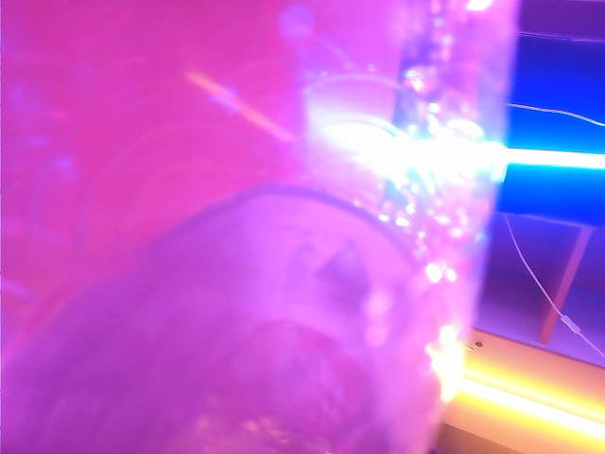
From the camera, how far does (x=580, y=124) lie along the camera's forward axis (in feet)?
3.081

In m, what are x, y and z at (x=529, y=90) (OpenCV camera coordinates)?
(0.498, -0.304, 0.970)

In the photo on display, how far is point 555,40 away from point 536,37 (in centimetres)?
3.9

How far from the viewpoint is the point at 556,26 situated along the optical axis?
0.929m

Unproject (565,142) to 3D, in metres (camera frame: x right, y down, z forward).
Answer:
(0.565, -0.183, 0.947)

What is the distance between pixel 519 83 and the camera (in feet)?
3.196

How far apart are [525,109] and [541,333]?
0.667 m

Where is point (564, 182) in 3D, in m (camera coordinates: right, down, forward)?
(0.569, -0.097, 0.958)

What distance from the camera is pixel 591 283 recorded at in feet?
4.540

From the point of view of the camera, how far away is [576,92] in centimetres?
94.0

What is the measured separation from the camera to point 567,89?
94.5 centimetres

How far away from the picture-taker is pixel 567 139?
37.26 inches

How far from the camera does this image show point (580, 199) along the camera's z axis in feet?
3.145

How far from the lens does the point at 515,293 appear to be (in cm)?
130.0
